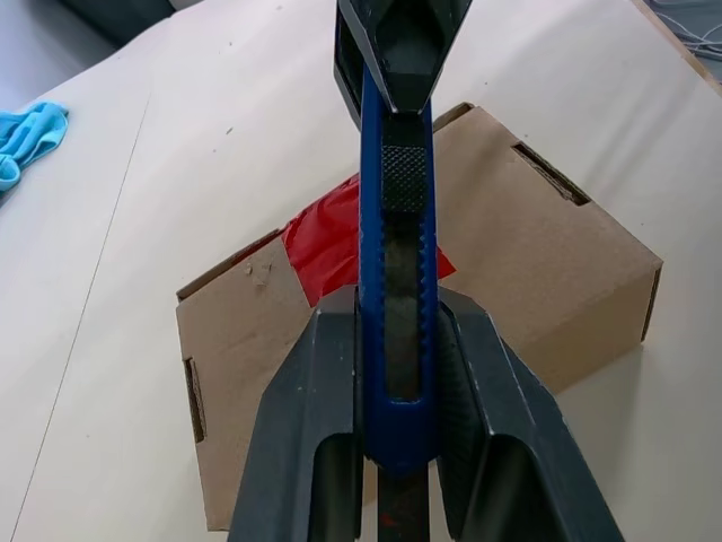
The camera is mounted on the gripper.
<question>Please identify which of the blue cutter near (404,215) and the red tape near (322,242) is nearest the camera.</question>
<answer>the blue cutter</answer>
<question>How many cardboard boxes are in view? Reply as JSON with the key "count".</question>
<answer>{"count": 1}</answer>
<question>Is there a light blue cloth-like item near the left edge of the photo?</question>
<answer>Yes, a light blue cloth-like item is near the left edge.</answer>
<question>Can you tell if the spot at pixel (527,201) is closer to the camera than the spot at pixel (73,320)? Return a boolean.</question>
<answer>true</answer>
<question>At what distance from the camera does the spot at pixel (500,396) appear in cm?</question>
<answer>about 6.2 centimeters</answer>
<question>Work out which of the spot at pixel (447,489) and the spot at pixel (575,303) is closer to the camera.</question>
<answer>the spot at pixel (447,489)</answer>
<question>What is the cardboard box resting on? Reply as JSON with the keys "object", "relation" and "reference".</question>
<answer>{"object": "cardboard box", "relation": "on", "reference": "white surface"}</answer>
